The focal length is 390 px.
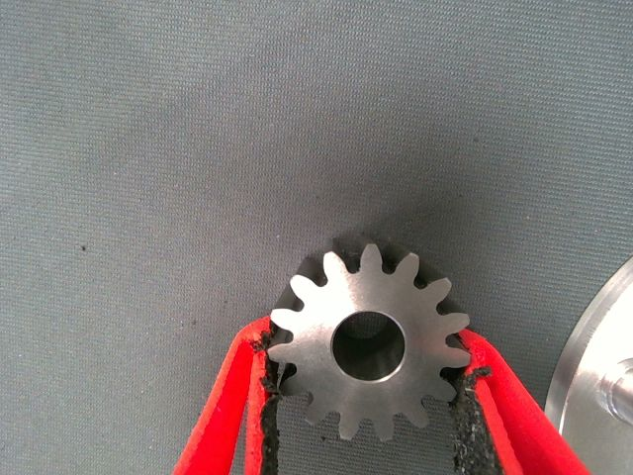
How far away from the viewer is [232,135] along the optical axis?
0.318 feet

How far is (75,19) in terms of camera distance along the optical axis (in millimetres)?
95

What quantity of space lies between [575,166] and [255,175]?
0.080 meters

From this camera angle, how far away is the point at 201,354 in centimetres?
10.4

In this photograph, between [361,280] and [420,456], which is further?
[420,456]

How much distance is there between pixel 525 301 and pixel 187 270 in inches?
3.49

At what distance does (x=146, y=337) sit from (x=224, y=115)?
6.3cm

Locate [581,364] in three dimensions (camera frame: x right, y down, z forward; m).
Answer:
(0.065, 0.031, 0.096)

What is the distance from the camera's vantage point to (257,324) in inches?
3.56

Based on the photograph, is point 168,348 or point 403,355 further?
point 168,348

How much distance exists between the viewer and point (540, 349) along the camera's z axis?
0.100m

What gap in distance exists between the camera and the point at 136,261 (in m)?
0.102

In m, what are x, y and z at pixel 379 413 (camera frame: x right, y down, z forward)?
(0.012, 0.035, 0.079)

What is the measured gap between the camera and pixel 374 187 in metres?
0.097

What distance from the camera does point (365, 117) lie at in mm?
95

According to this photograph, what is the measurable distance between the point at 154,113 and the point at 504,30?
0.088 m

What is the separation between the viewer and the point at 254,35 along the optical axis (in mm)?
94

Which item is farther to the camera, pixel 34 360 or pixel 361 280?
pixel 34 360

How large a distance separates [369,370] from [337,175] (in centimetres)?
4.7

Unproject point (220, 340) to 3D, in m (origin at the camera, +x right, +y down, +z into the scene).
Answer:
(-0.028, 0.027, 0.103)
